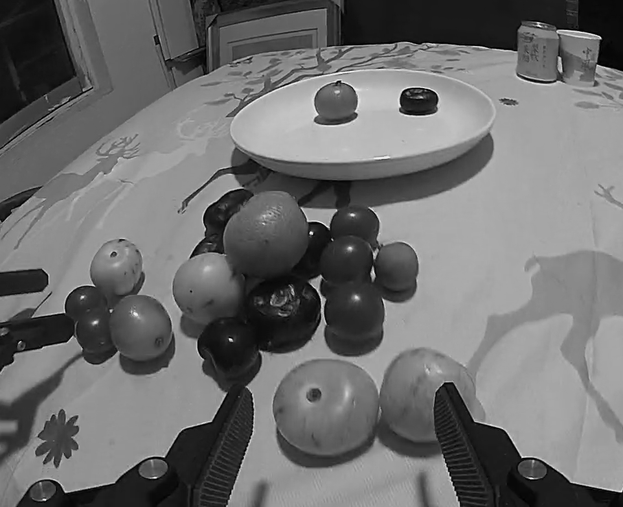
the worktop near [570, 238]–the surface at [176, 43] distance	1800 millimetres
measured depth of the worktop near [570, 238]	227 millimetres
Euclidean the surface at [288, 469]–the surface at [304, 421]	29 millimetres
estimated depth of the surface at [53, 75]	1207 millimetres
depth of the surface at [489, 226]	252 millimetres
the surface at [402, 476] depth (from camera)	139 millimetres
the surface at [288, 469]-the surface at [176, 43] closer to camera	The surface at [288, 469]
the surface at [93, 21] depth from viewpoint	1182 millimetres
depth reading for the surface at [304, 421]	143 millimetres
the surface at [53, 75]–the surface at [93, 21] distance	256 millimetres
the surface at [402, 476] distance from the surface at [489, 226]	178 millimetres
